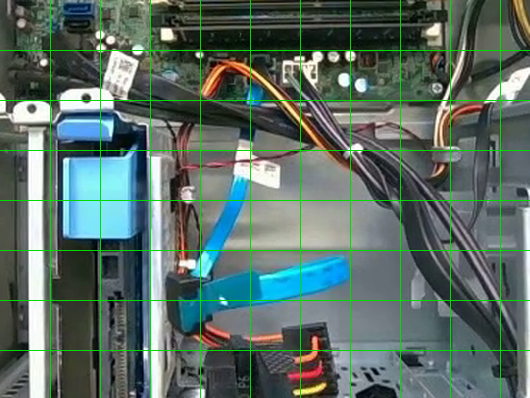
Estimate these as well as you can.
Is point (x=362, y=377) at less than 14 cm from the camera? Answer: nope
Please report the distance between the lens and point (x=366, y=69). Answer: approximately 32.0 cm
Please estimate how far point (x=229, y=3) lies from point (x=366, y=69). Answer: approximately 8.5 cm
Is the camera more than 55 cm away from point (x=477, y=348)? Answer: nope
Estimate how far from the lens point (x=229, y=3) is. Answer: approximately 30.6 cm
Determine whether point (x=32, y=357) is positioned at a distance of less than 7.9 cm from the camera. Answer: nope
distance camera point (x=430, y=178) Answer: approximately 30.1 cm
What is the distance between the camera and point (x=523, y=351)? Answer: approximately 18.7 cm
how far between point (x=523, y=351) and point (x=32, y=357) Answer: approximately 15.6 cm
